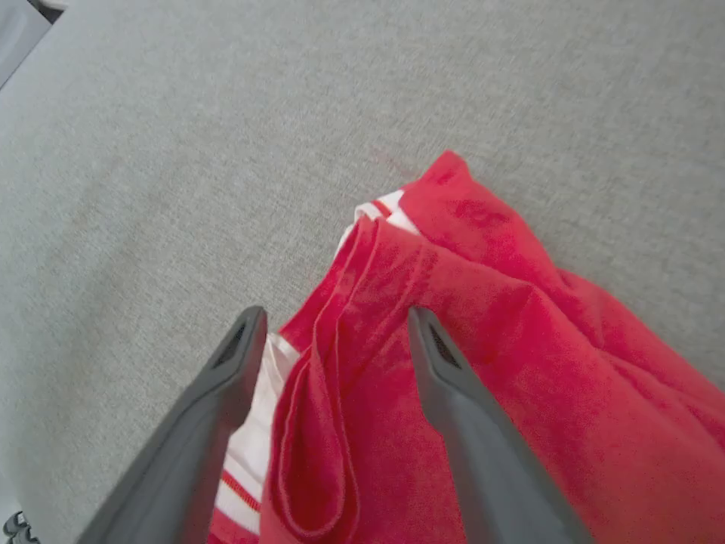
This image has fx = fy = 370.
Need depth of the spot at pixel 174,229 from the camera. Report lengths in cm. I'd say 18.9 centimetres.
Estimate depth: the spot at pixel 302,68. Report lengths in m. The camera is 0.213 metres from the spot at pixel 302,68.
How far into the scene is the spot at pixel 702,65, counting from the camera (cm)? Depth: 15.9 centimetres.
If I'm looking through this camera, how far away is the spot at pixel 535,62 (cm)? Roughly 17.7 centimetres from the viewpoint.
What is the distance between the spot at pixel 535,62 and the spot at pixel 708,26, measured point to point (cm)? Straight line: 7.7 centimetres.
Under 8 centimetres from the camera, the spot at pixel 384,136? no
